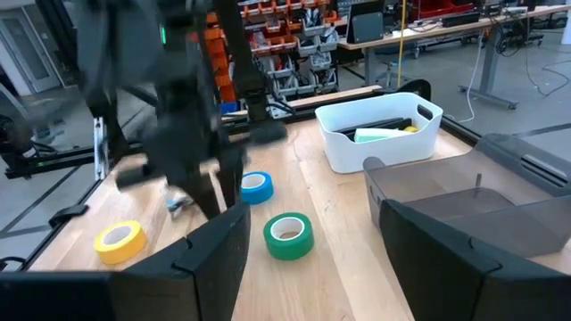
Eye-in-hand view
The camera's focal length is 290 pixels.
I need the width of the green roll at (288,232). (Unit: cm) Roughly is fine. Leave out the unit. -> 6
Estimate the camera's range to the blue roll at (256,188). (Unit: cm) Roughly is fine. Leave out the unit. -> 45
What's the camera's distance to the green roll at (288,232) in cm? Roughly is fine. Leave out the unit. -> 36
